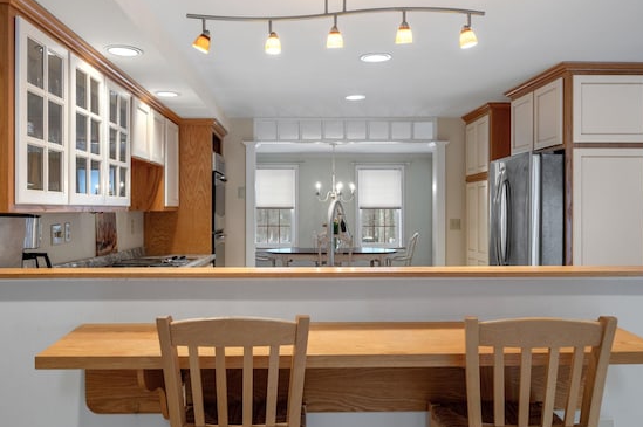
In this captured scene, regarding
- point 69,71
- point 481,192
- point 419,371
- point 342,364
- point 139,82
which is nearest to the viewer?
point 342,364

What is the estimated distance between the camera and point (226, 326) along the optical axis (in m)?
1.50

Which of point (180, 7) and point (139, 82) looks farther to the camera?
point (139, 82)

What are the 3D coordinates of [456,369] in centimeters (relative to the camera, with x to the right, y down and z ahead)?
(50, 58, 208)

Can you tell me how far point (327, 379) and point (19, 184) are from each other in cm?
141

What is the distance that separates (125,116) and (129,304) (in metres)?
1.79

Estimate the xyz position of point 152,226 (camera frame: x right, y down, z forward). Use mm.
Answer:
(-1617, 123, 5279)

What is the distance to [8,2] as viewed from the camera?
81.0 inches

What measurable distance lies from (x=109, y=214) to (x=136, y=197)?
369 mm

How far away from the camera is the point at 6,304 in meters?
2.11

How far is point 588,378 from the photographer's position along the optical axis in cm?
167

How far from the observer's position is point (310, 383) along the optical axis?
2089 mm

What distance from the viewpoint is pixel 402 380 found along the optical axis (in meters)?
2.12

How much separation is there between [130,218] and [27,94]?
2785mm

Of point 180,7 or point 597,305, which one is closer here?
point 597,305

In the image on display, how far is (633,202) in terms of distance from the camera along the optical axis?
12.7 ft

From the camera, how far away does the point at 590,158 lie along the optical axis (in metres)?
3.85

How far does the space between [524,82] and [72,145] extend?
3.31 metres

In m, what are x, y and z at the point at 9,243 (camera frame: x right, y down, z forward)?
(-1.44, 0.14, 2.52)

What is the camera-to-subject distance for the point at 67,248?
349cm

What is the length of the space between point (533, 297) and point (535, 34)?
168cm

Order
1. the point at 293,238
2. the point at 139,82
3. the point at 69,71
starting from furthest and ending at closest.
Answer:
the point at 293,238
the point at 139,82
the point at 69,71
